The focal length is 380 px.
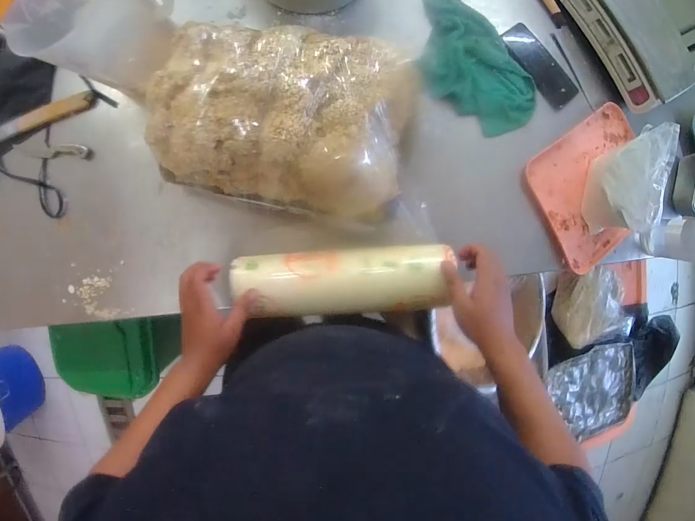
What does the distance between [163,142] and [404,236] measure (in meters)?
0.368

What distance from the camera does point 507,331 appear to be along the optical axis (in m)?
0.452

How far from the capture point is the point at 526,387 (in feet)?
1.344

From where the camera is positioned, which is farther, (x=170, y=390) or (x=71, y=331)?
(x=71, y=331)

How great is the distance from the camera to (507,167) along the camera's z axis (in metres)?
0.565

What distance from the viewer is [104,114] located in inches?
21.70

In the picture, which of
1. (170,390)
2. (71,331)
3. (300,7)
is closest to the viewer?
(170,390)

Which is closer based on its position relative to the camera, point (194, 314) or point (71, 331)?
point (194, 314)

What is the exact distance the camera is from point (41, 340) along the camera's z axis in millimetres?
1242

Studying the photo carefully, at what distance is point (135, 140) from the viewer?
1.822 feet

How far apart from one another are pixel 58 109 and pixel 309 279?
23.73 inches

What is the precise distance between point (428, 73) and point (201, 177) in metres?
0.389

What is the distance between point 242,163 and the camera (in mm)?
496

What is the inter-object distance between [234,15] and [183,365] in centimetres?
57.3

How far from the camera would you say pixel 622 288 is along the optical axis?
2.967 feet

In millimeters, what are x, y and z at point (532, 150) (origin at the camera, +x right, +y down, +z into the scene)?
(316, -185, 565)

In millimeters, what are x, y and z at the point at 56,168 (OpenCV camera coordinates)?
(-545, -193, 555)

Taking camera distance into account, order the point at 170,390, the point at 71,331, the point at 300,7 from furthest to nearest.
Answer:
1. the point at 71,331
2. the point at 300,7
3. the point at 170,390

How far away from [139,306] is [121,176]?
0.765ft

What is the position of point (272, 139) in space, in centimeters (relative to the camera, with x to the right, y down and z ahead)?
(-9.0, -15.4, 45.6)

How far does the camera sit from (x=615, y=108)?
56.4cm

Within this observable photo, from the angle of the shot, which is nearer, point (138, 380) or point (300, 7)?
point (300, 7)

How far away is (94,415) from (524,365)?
6.321 ft
